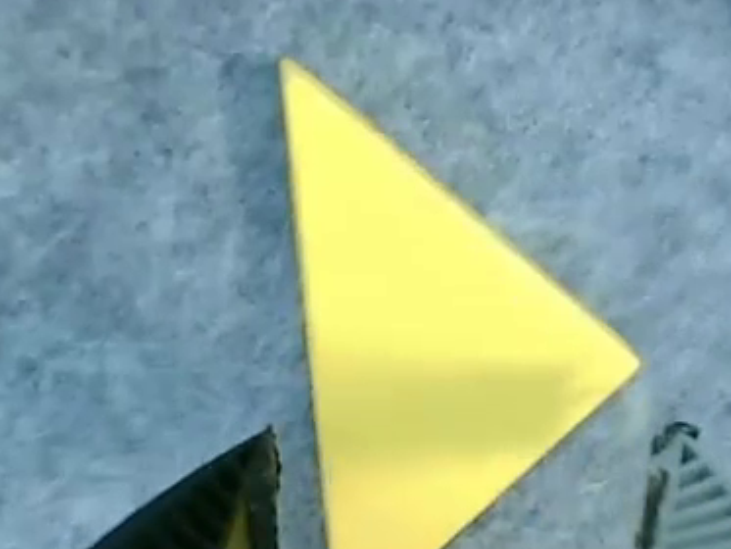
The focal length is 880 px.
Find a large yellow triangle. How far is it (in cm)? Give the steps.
Position in the image: (457, 361)
Edge pixels: (307, 345), (590, 317)
Apparent size = √((590 − 307)² + (345 − 317)²) = 284 px
Real size ≈ 4.1 cm
Depth = focal length × real size ÷ apparent size = 880 × 4.1 ÷ 284 = 12.7 cm
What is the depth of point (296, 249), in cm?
12.4
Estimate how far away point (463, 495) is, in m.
0.139
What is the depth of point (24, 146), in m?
0.114
